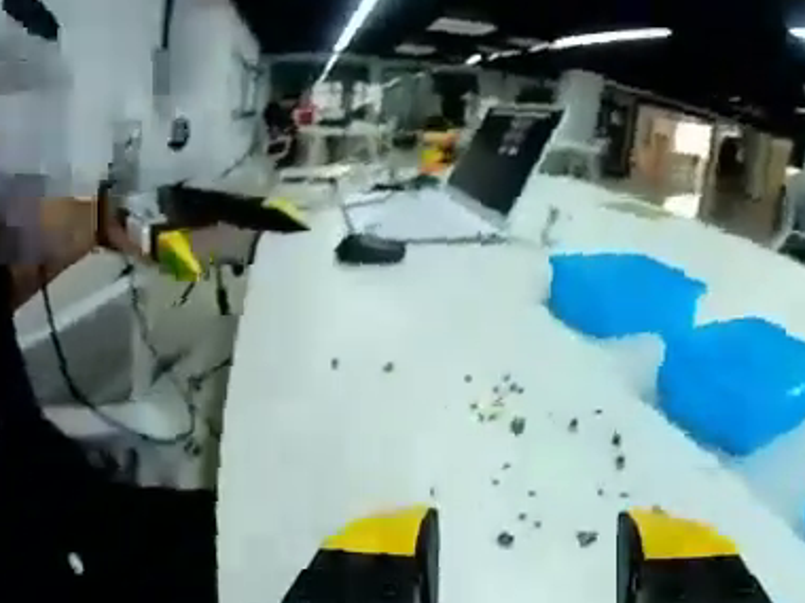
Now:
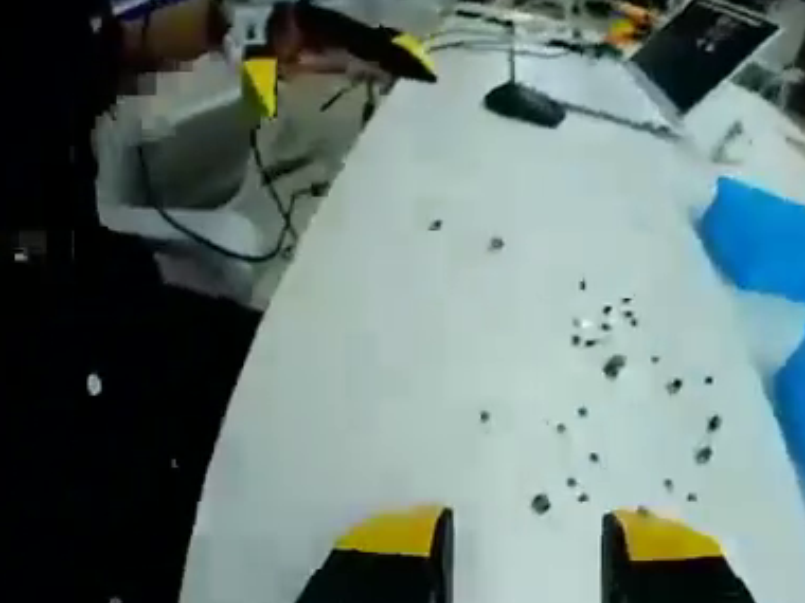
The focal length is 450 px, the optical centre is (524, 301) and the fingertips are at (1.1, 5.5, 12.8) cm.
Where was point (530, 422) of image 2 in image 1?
[469, 485]
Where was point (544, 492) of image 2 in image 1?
[504, 530]
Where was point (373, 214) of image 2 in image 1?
[280, 368]
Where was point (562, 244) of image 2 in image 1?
[441, 351]
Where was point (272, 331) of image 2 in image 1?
[229, 476]
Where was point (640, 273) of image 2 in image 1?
[513, 354]
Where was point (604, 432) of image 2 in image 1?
[531, 474]
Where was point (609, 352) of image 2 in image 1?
[509, 418]
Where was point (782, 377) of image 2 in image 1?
[658, 387]
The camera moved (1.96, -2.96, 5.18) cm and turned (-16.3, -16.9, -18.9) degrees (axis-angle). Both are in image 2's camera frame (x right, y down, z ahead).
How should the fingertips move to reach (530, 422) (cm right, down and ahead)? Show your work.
Match in image 1: (469, 485)
Lens distortion: too large to triangulate
Estimated depth: about 22.2 cm
Right of the camera = (x - centre x) * depth / focal length = (530 - 524) * 22.2 / 450 = 0.3 cm
Down from the camera = (y - centre y) * depth / focal length = (422 - 301) * 22.2 / 450 = 6.0 cm
Offset = (right, down, depth) - fingertips = (0.3, 6.0, 22.2) - (1.1, 5.5, 12.8) = (-0.8, 0.5, 9.4) cm
Is that point where the fingertips would close? no
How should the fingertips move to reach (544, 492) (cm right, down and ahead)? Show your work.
Match in image 1: (504, 530)
Lens distortion: too large to triangulate
Estimated depth: about 19.7 cm
Right of the camera: about 0.9 cm
Down from the camera: about 8.9 cm
Offset = (right, down, depth) - fingertips = (0.9, 8.9, 19.7) - (1.1, 5.5, 12.8) = (-0.2, 3.4, 6.9) cm
Is that point where the fingertips would close? no
